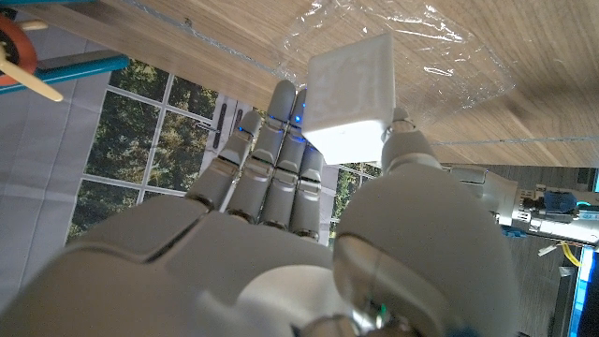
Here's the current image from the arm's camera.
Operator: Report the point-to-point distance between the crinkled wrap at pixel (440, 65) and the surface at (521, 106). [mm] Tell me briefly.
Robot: The distance is about 163mm.
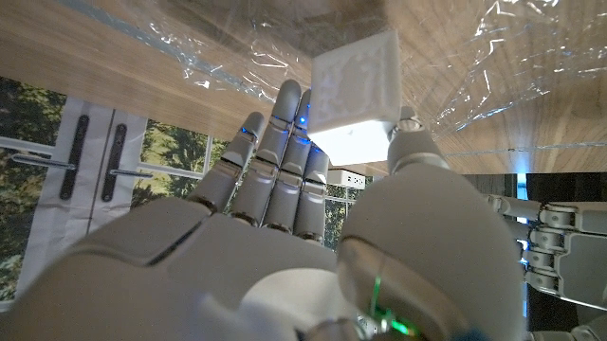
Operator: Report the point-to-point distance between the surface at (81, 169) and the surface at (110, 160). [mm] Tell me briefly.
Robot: The distance is about 37mm.
